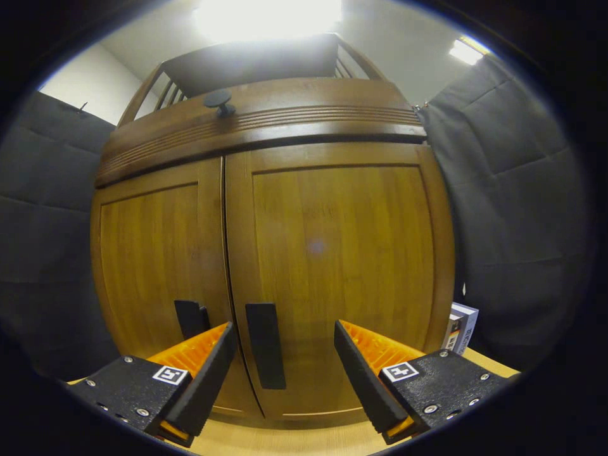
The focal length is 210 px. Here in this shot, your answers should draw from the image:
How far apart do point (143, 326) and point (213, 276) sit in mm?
161

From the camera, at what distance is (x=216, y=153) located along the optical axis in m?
0.217

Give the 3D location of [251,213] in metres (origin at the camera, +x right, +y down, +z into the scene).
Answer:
(-0.055, -0.017, 0.207)

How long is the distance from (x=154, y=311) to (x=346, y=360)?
9.44 inches

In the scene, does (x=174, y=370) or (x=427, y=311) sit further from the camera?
(x=427, y=311)

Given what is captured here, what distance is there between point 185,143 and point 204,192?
0.090 meters

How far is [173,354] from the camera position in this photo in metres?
0.076

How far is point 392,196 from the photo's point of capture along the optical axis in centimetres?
21.4

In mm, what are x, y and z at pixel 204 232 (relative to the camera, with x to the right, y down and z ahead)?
(-107, 5, 201)

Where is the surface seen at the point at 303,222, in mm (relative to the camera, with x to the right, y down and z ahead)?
(0, -6, 209)

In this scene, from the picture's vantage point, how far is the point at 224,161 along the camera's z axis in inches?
8.55

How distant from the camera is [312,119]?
0.730 ft

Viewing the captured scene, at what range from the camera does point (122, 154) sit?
0.673 ft

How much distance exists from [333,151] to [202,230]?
179mm

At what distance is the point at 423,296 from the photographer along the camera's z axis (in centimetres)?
20.2

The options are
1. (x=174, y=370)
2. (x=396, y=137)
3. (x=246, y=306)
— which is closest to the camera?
(x=174, y=370)

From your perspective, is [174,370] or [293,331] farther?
[293,331]

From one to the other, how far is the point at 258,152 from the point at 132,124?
0.270 metres

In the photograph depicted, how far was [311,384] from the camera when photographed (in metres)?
0.191

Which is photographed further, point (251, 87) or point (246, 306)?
point (251, 87)

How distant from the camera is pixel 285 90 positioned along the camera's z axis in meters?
0.231

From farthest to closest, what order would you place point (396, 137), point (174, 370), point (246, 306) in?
point (396, 137) → point (246, 306) → point (174, 370)

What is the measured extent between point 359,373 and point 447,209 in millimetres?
231
